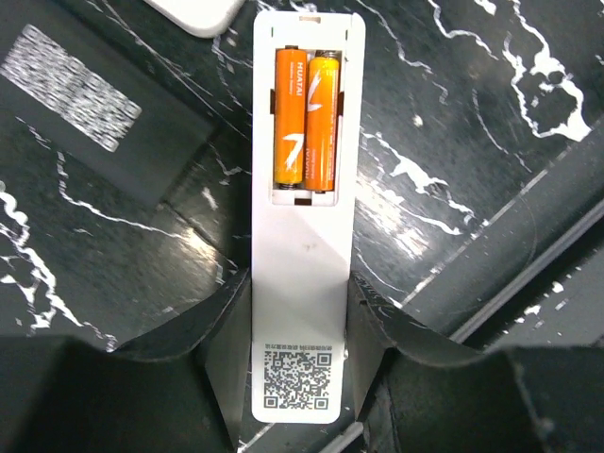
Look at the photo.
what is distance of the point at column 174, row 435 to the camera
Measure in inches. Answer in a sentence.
The camera is 2.4 in from the point at column 174, row 435.
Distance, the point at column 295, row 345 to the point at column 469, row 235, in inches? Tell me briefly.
Close to 3.4 in.
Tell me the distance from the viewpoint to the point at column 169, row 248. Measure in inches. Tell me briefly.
Estimated at 5.8 in.
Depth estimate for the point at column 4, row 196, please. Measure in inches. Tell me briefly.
Somewhere near 5.5 in.
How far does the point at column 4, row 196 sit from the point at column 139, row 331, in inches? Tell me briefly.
Roughly 2.9 in in a straight line.
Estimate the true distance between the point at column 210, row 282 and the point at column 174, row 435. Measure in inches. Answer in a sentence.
My estimate is 3.7 in.
